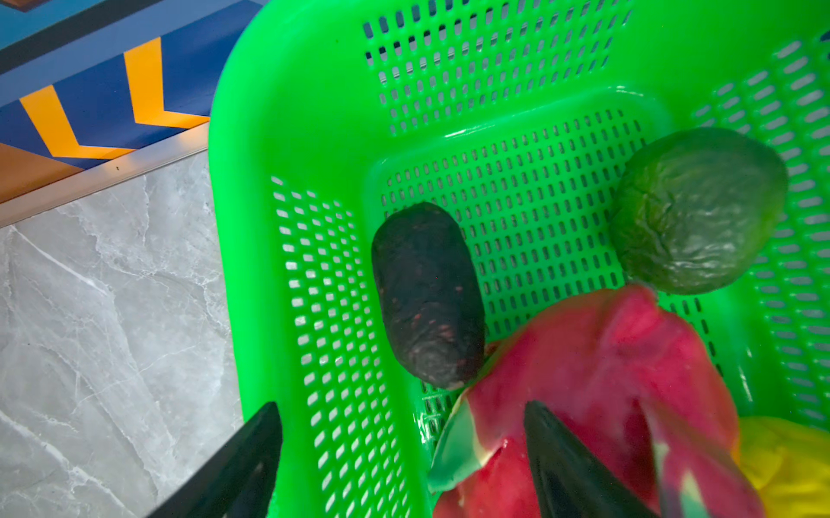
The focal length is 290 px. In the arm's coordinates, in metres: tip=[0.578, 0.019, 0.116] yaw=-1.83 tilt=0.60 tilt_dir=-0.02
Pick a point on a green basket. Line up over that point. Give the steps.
Green basket: at (488, 108)
Going straight down, the gripper lands at: (419, 374)
Gap right in the image ≈ 0.041 m
Gap up in the image ≈ 0.144 m
Image right, in the arm's axes = (cos(yaw), sin(yaw)) = (cos(-1.83), sin(-1.83)) = (-0.256, -0.967)
Image up, in the arm's axes = (-sin(yaw), cos(yaw)) = (0.967, -0.256)
Move = gap right × image right + gap up × image up = 0.041 × (-0.256, -0.967) + 0.144 × (0.967, -0.256) = (0.129, -0.077) m
New position = tip + move = (0.578, 0.019) + (0.129, -0.077) = (0.707, -0.058) m
Distance to move = √(0.129² + (-0.077)²) = 0.150 m
Lined up before moving (within 0.02 m)? 0.150 ≥ 0.02, so no
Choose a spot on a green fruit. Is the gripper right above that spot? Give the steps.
Green fruit: at (698, 202)
Going straight down, the gripper lands at: (419, 374)
Gap right in the image ≈ 0.120 m
Gap up in the image ≈ 0.072 m
Image right, in the arm's axes = (cos(yaw), sin(yaw)) = (cos(-1.83), sin(-1.83)) = (-0.256, -0.967)
Image up, in the arm's axes = (-sin(yaw), cos(yaw)) = (0.967, -0.256)
Move = gap right × image right + gap up × image up = 0.120 × (-0.256, -0.967) + 0.072 × (0.967, -0.256) = (0.039, -0.134) m
New position = tip + move = (0.578, 0.019) + (0.039, -0.134) = (0.617, -0.115) m
Distance to move = √(0.039² + (-0.134)²) = 0.140 m
Lined up (within 0.02 m)? 0.140 ≥ 0.02, so no
